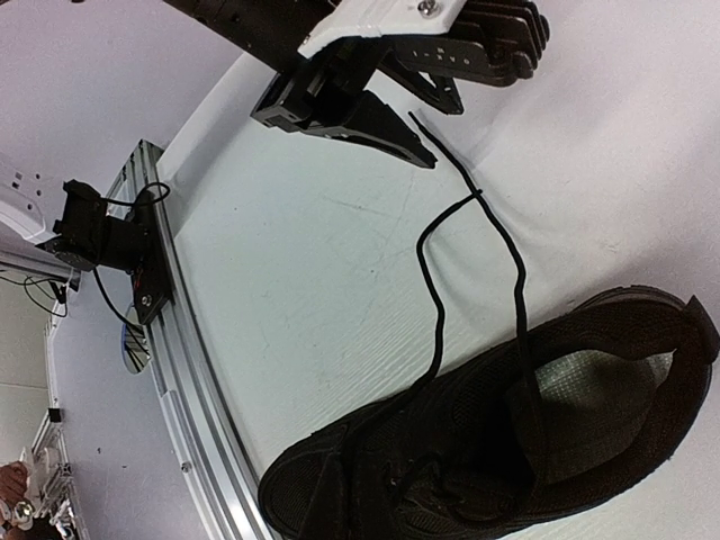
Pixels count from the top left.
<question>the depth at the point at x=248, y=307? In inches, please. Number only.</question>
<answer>13.7</answer>
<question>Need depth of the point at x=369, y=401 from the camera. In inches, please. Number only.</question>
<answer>10.3</answer>
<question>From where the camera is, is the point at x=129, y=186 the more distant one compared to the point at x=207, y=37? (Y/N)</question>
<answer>Y.</answer>
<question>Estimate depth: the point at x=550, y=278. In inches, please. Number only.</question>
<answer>8.4</answer>
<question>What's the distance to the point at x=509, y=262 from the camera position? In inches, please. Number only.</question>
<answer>9.0</answer>
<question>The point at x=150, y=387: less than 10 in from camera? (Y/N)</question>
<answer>N.</answer>
